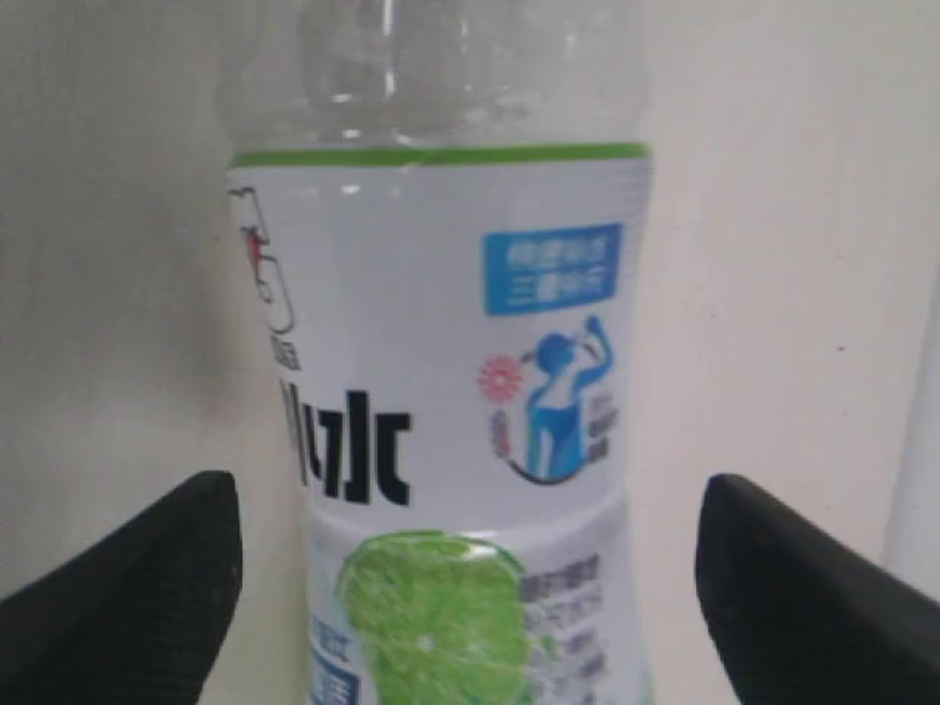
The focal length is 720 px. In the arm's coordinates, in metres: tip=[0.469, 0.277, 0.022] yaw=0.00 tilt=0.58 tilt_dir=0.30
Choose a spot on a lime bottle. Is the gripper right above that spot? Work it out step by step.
Lime bottle: pixel (441, 367)
Where the gripper would land: (476, 526)
Error right in the image ≈ -0.012 m
Error up in the image ≈ 0.030 m
Image right, in the arm's axes = (cos(yaw), sin(yaw)) = (cos(0.00), sin(0.00)) = (1.000, 0.000)
Image up, in the arm's axes = (-sin(yaw), cos(yaw)) = (0.000, 1.000)
Move = error right * image right + error up * image up = -0.012 * (1.000, 0.000) + 0.030 * (0.000, 1.000) = (-0.012, 0.030) m
Target = tip + move = (0.469, 0.277) + (-0.012, 0.030) = (0.457, 0.307) m
Distance to move = sqrt((-0.012)^2 + 0.030^2) = 0.032 m
Lined up (within 0.02 m)? 0.032 >= 0.02, so no
